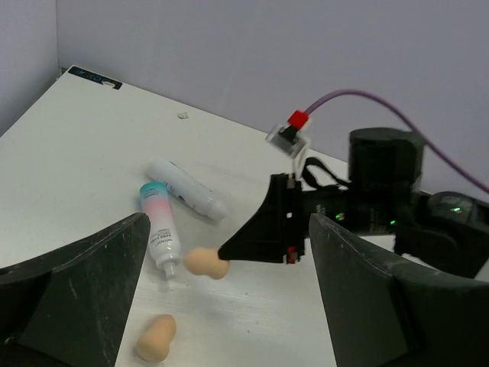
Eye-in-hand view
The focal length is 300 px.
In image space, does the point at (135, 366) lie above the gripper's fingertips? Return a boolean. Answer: false
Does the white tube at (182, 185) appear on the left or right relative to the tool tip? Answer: left
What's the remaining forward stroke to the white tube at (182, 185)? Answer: ~0.246 m
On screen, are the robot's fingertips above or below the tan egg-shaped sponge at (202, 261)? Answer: above
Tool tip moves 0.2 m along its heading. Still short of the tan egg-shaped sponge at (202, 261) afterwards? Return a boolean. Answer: false
